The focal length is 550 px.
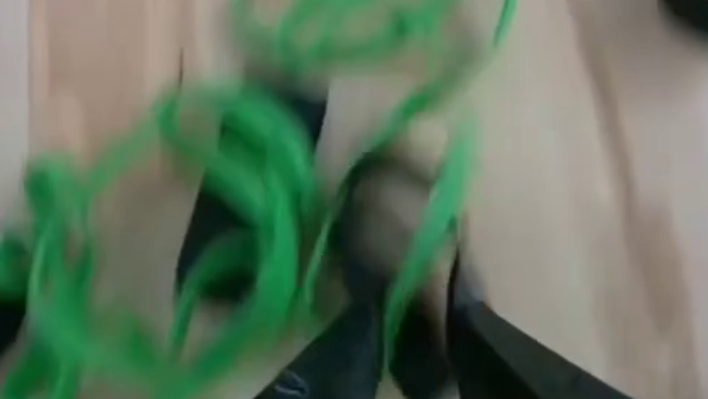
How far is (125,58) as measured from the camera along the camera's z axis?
0.142 meters

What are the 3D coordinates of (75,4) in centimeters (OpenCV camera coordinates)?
(-7.1, -5.0, 14.6)

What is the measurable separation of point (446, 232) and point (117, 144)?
8.2 cm

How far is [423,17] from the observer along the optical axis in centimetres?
14.3

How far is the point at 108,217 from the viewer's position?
0.428 feet

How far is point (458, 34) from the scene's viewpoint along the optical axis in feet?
0.468

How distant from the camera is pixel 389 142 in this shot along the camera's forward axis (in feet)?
0.444

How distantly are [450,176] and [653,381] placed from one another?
66mm

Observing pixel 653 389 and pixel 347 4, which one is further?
pixel 347 4

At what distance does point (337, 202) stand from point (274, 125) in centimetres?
2.6

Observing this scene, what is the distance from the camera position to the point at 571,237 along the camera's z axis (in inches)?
5.09

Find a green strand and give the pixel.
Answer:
(424, 245)

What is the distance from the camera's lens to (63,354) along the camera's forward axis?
0.117 m

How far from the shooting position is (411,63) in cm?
14.1

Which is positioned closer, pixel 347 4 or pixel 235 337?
pixel 235 337

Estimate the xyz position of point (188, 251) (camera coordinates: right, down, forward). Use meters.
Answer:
(-0.033, 0.010, 0.110)

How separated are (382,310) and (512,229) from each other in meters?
0.039
